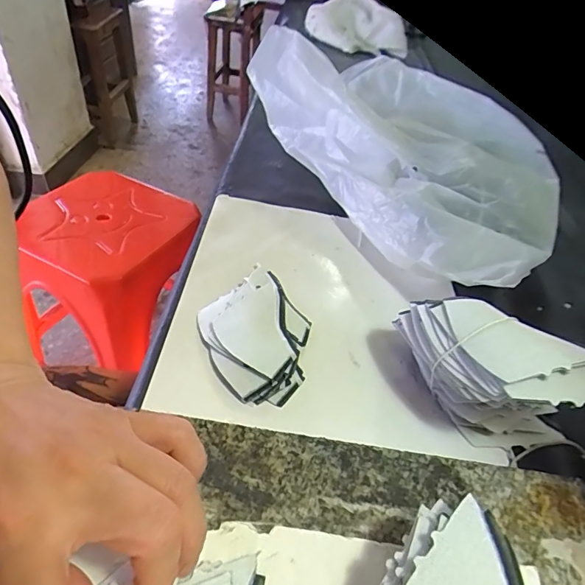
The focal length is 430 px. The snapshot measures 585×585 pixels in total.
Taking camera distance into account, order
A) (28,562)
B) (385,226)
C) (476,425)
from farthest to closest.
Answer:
(385,226)
(476,425)
(28,562)

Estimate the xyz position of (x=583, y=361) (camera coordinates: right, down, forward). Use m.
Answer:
(0.178, 0.042, 0.266)

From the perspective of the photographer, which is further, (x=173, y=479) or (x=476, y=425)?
(x=476, y=425)

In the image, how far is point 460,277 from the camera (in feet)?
1.204

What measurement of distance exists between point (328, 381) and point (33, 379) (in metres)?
0.201

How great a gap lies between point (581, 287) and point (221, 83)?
8.152ft

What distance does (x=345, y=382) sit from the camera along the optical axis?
13.40 inches

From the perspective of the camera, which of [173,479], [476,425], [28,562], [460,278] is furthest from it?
[460,278]

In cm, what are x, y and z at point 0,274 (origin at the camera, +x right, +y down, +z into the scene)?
(-16.7, -1.0, 24.8)

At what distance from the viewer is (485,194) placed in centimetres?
41.3

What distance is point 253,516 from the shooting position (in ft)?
0.765

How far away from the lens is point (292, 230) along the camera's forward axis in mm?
483

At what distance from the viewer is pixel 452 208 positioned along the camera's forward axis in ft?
1.339

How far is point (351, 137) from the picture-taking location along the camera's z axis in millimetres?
533

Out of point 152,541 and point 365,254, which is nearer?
point 152,541

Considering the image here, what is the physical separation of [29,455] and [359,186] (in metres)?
0.385

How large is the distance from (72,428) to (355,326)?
0.802 ft

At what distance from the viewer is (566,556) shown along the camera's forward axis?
23.6 cm

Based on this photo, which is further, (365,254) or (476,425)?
(365,254)

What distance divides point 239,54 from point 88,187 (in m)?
1.668

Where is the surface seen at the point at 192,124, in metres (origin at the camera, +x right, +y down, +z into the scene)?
(-0.551, -0.930, 2.393)

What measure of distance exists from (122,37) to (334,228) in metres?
2.249

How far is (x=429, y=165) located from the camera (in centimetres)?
45.7
